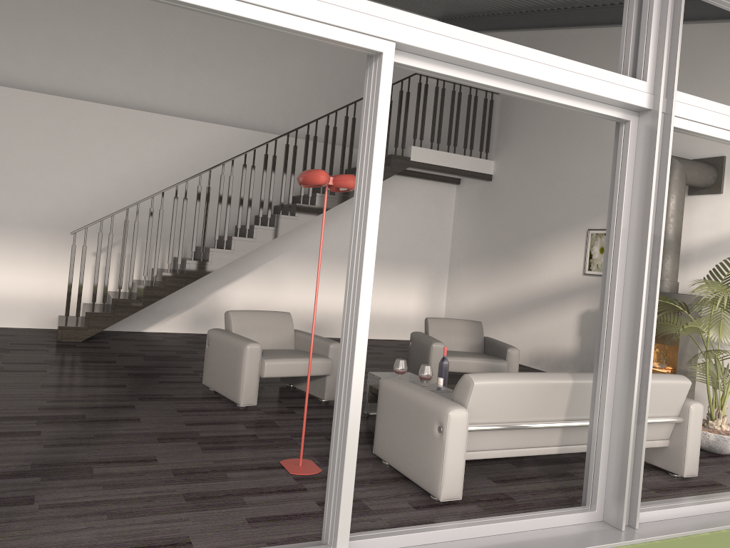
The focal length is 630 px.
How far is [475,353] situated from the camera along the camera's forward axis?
662 centimetres

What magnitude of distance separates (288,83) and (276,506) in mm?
8410

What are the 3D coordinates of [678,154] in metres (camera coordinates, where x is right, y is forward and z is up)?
(3.45, 6.95, 1.05)

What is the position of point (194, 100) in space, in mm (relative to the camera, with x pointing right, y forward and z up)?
(-2657, 9871, 2330)

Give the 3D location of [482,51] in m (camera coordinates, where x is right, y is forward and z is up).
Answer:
(0.53, 2.85, 0.89)

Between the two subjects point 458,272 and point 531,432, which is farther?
point 458,272

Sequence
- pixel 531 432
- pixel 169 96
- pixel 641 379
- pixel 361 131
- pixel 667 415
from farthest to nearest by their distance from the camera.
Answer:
pixel 169 96 > pixel 667 415 > pixel 531 432 > pixel 641 379 > pixel 361 131

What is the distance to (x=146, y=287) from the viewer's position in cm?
773

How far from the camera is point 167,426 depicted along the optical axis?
14.5ft

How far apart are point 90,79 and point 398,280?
219 inches

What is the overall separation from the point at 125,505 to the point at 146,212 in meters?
6.14

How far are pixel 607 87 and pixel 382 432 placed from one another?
7.93 ft

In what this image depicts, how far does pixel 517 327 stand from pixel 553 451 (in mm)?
5273

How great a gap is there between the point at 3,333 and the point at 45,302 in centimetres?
74

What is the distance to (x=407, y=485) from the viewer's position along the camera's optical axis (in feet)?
12.1

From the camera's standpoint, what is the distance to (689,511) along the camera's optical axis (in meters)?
3.56

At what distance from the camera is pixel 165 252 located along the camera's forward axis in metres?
8.78

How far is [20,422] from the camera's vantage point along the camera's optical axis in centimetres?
420

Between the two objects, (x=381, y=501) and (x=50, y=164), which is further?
(x=50, y=164)

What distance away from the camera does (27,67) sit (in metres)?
8.86

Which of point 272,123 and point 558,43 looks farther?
point 272,123

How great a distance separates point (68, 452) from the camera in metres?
3.72

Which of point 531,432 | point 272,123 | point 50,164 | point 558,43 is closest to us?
point 531,432
